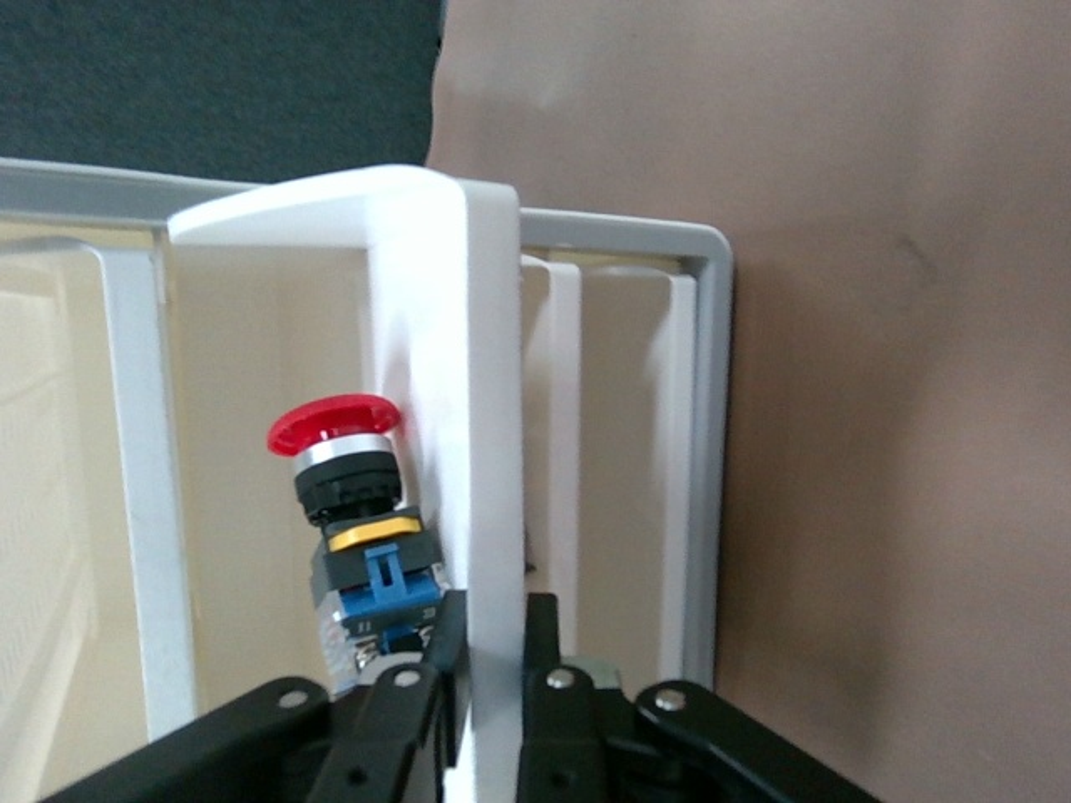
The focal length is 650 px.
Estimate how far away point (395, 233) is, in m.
0.183
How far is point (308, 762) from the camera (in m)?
0.106
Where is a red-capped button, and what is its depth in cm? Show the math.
Location: (352, 414)
Edge pixels: (269, 437), (394, 405)
Apparent span = √((394 - 269)² + (437 - 405)²) = 129 px
True span ≈ 3.5 cm
Depth = focal length × true span / apparent span = 650 × 3.5 / 129 = 17.6 cm
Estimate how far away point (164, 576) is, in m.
0.187
